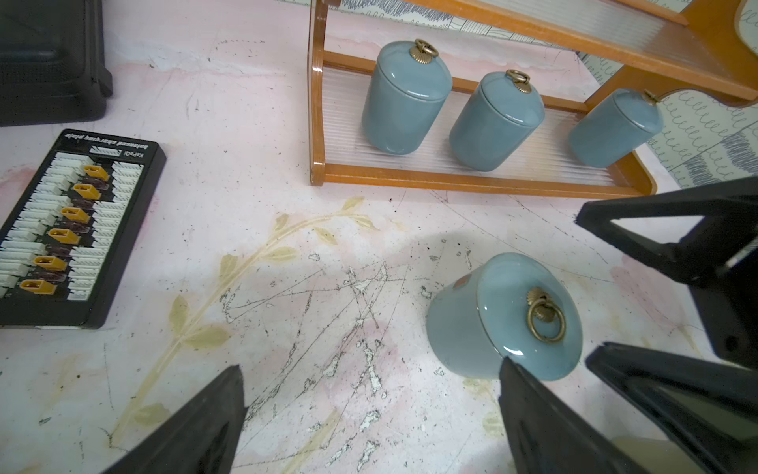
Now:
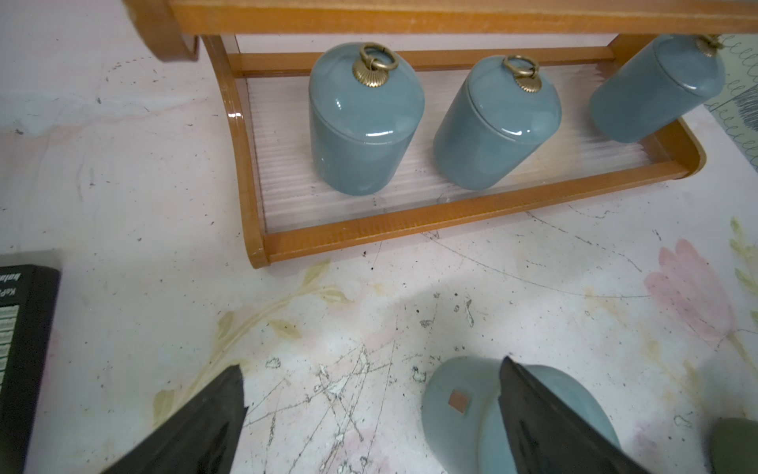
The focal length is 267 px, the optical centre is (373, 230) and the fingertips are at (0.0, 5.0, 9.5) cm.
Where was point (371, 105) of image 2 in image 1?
[418, 74]
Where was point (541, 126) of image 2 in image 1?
[531, 119]
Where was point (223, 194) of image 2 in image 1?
[290, 136]
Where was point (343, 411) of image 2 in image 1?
[364, 303]
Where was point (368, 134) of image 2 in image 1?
[413, 93]
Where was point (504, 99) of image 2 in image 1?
[507, 95]
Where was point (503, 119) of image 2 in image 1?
[506, 109]
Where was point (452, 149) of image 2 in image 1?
[464, 136]
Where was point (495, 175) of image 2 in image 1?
[495, 160]
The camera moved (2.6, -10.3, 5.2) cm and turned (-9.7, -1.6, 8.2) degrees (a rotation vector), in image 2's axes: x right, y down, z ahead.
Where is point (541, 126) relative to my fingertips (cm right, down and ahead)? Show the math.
Match in image 1: (531, 119)
Lens distortion: small
Corrected for the turn = (531, 119) rotated by (9.7, 1.6, -8.2) degrees = (535, 33)
Shift in y = 33 − 126 = -93 px
Pixels from centre = 33 − 230 = -197 px
Depth = (focal length × move down − pixels from centre × move ahead) ÷ shift = (267 × (-10.3) − (-197) × 5.2) ÷ (-93) = (-2750.1 − (-1024.4)) ÷ (-93) = -1725.7 ÷ (-93) = 18.6 cm
Right of the camera ≈ 11.7 cm
Down from the camera ≈ -6.8 cm
Offset = (right, down, depth) − fingertips = (11.7, -6.8, 18.6) − (0.0, 5.0, 9.5) = (11.7, -11.8, 9.1) cm
Between the fingers? no
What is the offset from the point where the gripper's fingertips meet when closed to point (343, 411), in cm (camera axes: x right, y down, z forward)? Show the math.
Match in image 1: (364, 303)
Lens distortion: small
Corrected for the turn = (364, 303) rotated by (9.7, 1.6, -8.2) degrees = (379, 256)
Shift in y = 256 − 411 = -155 px
Pixels from centre = 256 − 230 = 26 px
Depth = (focal length × move down − pixels from centre × move ahead) ÷ shift = (267 × (-10.3) − 26 × 5.2) ÷ (-155) = (-2750.1 − 135.2) ÷ (-155) = -2885.3 ÷ (-155) = 18.6 cm
Right of the camera ≈ -2.1 cm
Down from the camera ≈ 11.9 cm
Offset = (right, down, depth) − fingertips = (-2.1, 11.9, 18.6) − (0.0, 5.0, 9.5) = (-2.1, 6.9, 9.1) cm
Between the fingers? no
